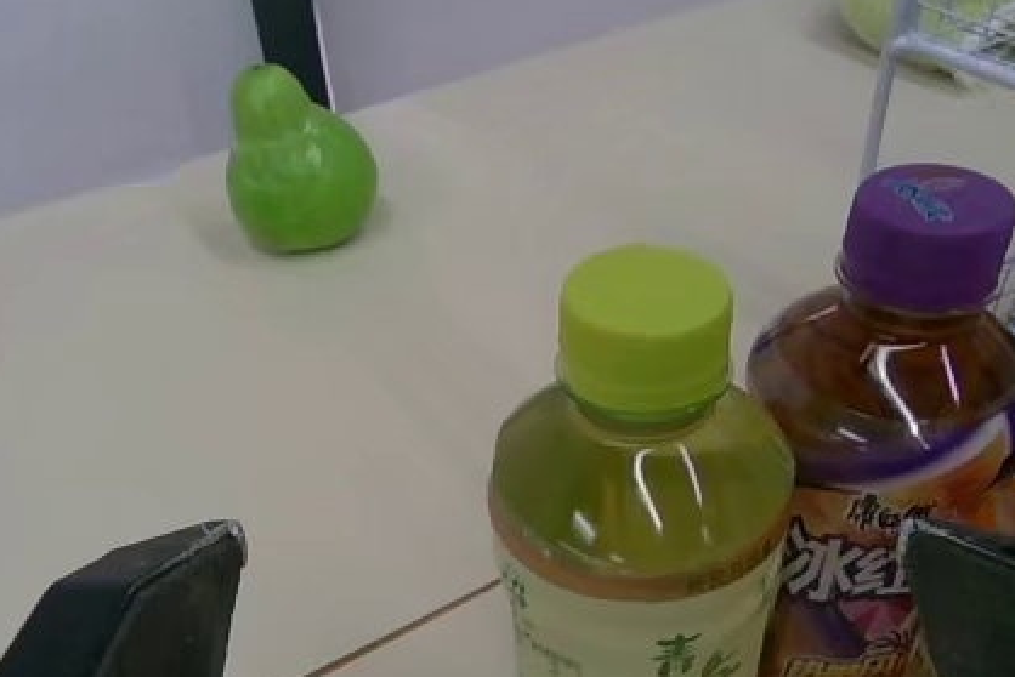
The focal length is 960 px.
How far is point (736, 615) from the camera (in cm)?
18.6
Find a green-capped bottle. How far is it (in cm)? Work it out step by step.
Pixel: (639, 556)
Edge pixels: (493, 532), (777, 573)
Size in the image = sqrt((777 - 493)^2 + (573 - 532)^2) = 287 px
Real size: about 5.6 cm
Depth = focal length * real size / size in the image = 960 * 5.6 / 287 = 18.7 cm
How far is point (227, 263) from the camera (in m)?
0.483
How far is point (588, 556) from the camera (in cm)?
17.4
